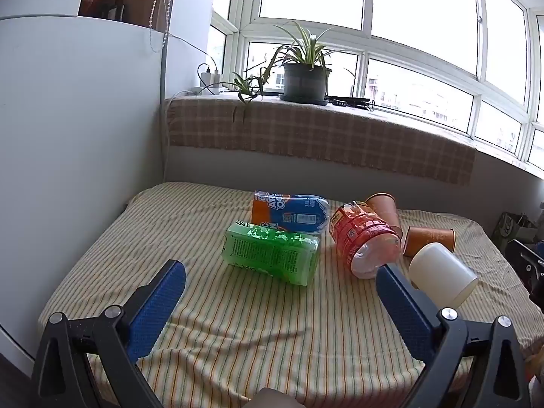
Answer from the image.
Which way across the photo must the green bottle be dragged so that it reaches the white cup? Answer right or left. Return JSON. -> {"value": "right"}
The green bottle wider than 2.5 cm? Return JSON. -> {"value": true}
